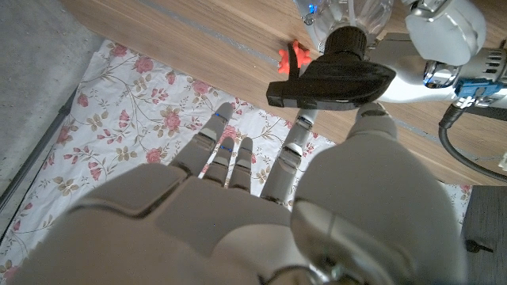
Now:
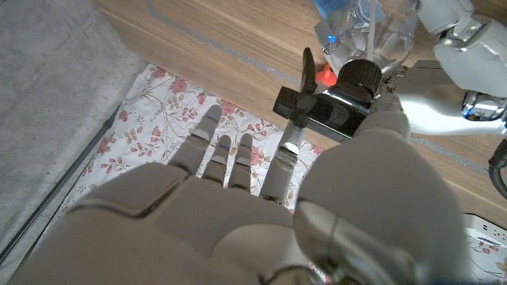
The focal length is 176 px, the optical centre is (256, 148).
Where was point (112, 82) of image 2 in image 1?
[63, 62]
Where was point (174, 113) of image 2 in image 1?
[142, 95]
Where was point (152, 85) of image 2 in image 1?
[112, 64]
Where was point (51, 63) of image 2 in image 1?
out of view
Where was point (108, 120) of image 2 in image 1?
[65, 106]
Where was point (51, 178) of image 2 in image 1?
[3, 175]
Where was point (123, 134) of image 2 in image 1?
[86, 120]
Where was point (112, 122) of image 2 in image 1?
[70, 108]
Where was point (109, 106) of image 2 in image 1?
[63, 90]
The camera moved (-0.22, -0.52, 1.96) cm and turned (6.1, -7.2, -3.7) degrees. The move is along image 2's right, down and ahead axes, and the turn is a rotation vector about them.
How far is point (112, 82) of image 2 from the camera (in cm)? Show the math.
In image 1: (63, 62)
Lens distortion: small, but non-square pixels can throw off triangulation
Estimated depth ≈ 64.9 cm
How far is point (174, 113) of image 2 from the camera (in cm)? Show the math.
In image 1: (142, 95)
Lens distortion: small
Without the rotation = (142, 95) rotated by (-6.1, 7.2, 3.7) degrees = (176, 112)
Disparity in x = 176 - 174 = 2 px, too small to triangulate
Estimated depth ≈ 65.8 cm
